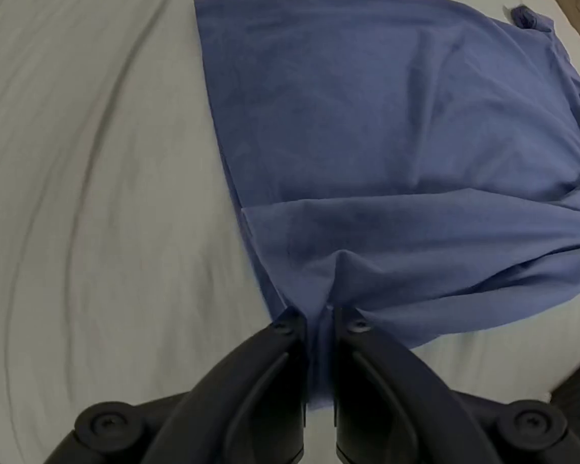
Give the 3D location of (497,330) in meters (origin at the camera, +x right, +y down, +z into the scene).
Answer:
(0.159, 0.084, 0.181)

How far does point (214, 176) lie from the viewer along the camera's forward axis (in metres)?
0.152

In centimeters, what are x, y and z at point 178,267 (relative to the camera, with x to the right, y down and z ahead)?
(-5.8, 1.9, 14.4)

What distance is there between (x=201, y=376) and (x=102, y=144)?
0.461ft

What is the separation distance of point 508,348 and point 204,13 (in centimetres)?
35.4

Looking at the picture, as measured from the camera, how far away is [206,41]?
160mm

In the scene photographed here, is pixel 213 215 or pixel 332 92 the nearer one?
pixel 213 215

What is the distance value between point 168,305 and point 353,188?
12.3 centimetres

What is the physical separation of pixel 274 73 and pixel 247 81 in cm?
1.8

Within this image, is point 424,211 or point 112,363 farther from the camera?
point 424,211

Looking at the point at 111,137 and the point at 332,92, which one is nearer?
the point at 111,137

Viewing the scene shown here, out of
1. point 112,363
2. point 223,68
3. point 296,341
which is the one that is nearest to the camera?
point 296,341

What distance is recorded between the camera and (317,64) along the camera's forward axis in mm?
170

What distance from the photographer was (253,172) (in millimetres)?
157

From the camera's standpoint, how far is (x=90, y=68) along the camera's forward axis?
14.4 centimetres

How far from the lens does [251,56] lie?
0.165 metres

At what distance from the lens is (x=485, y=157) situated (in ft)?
0.614

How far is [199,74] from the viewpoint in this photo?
0.514 feet

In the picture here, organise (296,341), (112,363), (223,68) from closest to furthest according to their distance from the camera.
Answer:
1. (296,341)
2. (112,363)
3. (223,68)

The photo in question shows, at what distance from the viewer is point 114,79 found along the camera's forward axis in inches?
5.77

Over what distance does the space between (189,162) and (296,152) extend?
6.2 centimetres

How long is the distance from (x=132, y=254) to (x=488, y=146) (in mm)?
261

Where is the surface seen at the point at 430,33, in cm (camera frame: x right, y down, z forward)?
(11.8, -16.7, 18.4)
